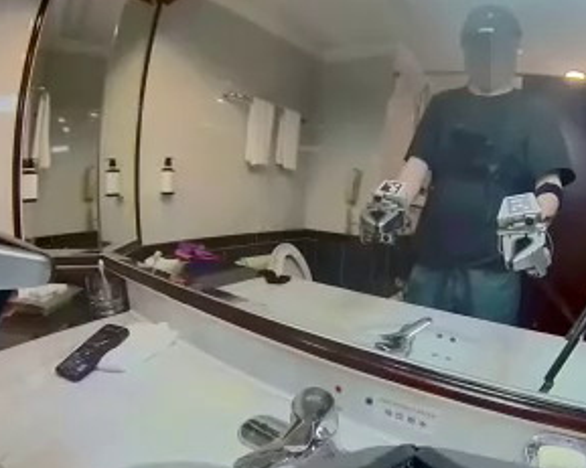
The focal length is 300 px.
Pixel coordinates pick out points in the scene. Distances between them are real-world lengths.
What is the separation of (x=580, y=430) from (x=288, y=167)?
1.929m

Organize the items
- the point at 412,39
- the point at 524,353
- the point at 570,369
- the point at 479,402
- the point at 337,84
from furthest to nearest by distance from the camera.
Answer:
the point at 337,84, the point at 412,39, the point at 524,353, the point at 570,369, the point at 479,402

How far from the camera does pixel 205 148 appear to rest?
165.2 centimetres

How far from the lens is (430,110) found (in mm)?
977

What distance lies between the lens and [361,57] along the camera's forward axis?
6.369ft

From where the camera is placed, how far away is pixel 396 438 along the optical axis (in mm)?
353

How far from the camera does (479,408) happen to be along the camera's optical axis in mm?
270

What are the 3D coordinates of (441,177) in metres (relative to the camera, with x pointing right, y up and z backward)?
(0.465, 0.201, -0.923)

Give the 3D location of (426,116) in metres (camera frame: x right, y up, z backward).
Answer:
(0.437, 0.431, -0.992)

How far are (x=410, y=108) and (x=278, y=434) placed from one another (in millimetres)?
2198

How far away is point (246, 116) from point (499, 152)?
1.391m

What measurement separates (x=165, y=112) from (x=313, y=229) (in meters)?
1.180

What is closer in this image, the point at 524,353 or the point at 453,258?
the point at 524,353

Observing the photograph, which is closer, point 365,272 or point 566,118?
point 566,118

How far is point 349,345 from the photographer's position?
1.330 ft

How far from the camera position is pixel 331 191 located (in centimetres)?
212.0

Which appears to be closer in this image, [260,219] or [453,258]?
[453,258]

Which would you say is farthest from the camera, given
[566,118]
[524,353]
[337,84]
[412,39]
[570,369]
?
[337,84]

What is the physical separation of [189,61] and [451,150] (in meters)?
1.328

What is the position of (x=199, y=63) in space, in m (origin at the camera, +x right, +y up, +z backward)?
(-0.506, 0.842, -1.566)

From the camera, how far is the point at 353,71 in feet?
6.495

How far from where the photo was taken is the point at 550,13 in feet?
3.601

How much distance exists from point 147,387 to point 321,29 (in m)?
2.071
